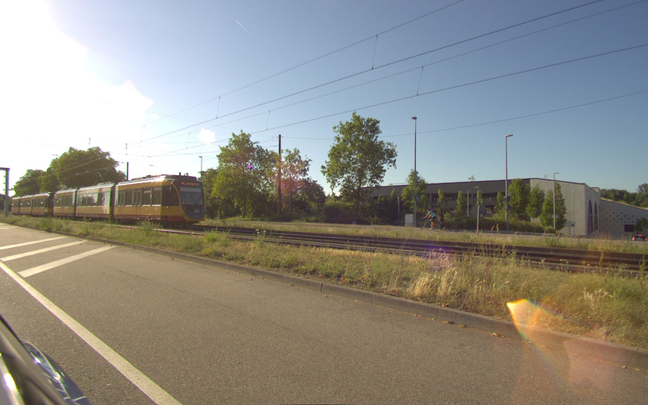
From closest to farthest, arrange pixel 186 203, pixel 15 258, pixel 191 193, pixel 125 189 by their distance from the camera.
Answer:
pixel 15 258, pixel 186 203, pixel 191 193, pixel 125 189

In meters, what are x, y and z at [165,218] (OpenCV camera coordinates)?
(-10.47, 1.15, 23.00)

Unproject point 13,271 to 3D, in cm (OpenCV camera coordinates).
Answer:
(-723, 163, 797)

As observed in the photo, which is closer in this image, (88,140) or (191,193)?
(191,193)

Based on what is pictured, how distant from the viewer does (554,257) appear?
10.3 metres

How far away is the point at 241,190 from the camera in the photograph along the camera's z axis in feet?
165

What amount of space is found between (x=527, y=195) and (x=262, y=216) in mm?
33725

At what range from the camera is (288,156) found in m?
42.0

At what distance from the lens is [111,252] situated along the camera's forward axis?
438 inches

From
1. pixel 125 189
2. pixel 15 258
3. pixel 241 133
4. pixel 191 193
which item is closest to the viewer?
pixel 15 258

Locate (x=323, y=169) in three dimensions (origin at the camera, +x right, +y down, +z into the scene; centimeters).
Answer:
(54, -351, 3821)

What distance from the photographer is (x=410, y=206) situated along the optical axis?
1373 inches

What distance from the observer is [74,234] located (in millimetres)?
17328

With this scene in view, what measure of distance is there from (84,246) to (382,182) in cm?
2674

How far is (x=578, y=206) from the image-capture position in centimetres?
7480

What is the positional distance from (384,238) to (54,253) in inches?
483

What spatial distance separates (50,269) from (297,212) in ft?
147

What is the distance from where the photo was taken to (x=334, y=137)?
34.6 metres

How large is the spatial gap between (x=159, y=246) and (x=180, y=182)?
11906mm

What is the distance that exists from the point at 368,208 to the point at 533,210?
70.0 ft

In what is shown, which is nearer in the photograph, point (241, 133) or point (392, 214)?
point (392, 214)

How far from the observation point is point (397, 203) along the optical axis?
34987 millimetres

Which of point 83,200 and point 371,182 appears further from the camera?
point 83,200
